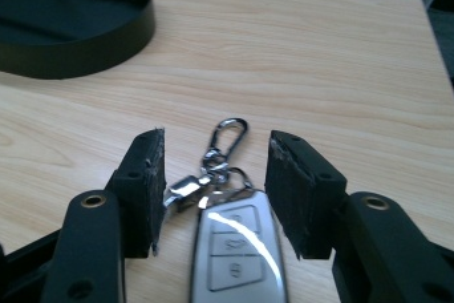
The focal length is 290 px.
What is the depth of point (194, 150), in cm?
17.9
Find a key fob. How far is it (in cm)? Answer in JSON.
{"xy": [238, 269], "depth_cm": 11.3}
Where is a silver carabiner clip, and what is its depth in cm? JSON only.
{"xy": [215, 160], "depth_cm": 16.8}
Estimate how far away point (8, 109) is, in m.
0.21
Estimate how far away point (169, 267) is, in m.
0.13
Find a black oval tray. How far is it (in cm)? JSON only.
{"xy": [37, 31], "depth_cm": 27.4}
